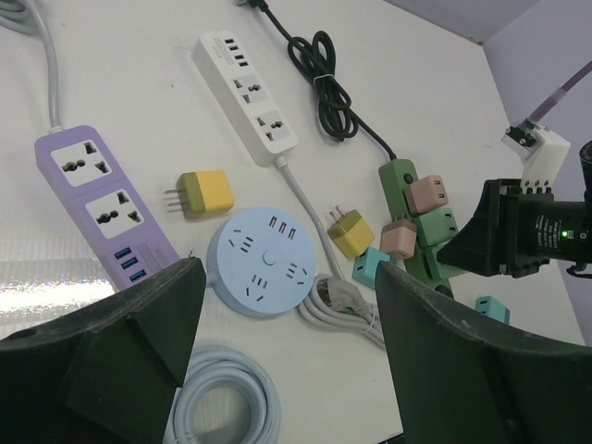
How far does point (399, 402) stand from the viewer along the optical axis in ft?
0.36

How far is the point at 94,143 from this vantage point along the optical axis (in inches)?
11.80

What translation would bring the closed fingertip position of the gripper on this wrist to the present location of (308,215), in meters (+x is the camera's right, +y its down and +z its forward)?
(0.015, -0.028, 0.281)

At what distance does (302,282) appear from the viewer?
1.200 ft

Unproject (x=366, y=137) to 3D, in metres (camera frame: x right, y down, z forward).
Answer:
(0.098, -0.129, 0.530)

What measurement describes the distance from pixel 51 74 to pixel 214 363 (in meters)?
0.29

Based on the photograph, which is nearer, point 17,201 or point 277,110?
point 17,201

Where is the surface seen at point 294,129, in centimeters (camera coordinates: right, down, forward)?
(-0.7, -12.3, 46.2)

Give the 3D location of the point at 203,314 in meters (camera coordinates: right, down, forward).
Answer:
(-0.089, 0.082, 0.334)

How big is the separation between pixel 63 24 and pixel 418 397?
43.6 centimetres

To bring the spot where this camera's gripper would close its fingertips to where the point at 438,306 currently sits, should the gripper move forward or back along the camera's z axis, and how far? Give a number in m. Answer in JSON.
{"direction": "back", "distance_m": 0.058}

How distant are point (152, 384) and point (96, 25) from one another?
0.40m

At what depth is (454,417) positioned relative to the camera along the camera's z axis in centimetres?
7.2

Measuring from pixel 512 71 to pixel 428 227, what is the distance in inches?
24.18

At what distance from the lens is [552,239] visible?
1.079ft

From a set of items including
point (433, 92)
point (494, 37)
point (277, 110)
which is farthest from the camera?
point (494, 37)

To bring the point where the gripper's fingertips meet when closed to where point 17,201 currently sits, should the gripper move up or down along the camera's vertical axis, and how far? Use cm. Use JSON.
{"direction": "up", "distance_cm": 3.5}

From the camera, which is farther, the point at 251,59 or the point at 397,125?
the point at 397,125

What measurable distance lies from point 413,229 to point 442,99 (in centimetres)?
35.3

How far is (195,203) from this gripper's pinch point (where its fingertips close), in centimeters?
21.0

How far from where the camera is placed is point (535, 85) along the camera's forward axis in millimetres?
790

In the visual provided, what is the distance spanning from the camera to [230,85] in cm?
39.2

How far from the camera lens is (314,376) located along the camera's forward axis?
0.37 meters

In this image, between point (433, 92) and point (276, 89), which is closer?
point (276, 89)

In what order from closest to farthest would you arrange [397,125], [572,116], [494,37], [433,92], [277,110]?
[277,110] < [397,125] < [433,92] < [572,116] < [494,37]

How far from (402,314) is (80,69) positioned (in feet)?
1.25

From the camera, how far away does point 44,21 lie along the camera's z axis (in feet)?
1.02
